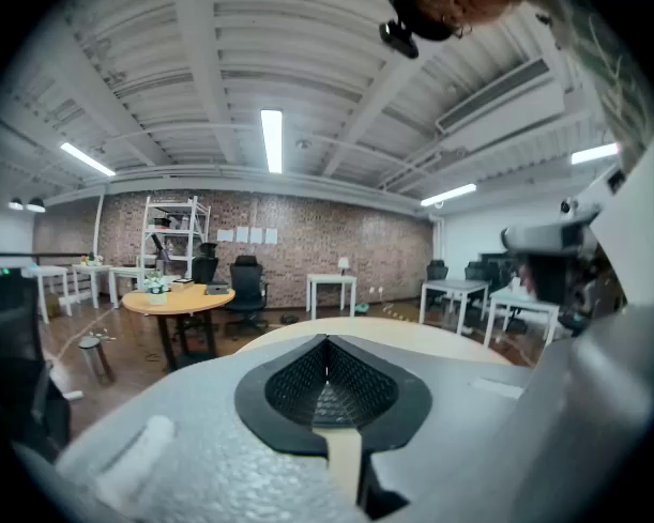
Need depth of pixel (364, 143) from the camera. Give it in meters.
Estimated at 2.155 m.

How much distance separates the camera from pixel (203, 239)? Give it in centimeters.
Looks like 237.9 cm.

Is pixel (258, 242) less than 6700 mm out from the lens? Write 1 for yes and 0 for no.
1

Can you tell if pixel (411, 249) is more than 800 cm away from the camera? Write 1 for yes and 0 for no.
0

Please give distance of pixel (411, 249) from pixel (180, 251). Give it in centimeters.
Roughly 514.8 cm in a straight line.

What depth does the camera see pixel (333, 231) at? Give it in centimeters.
328.9 cm.

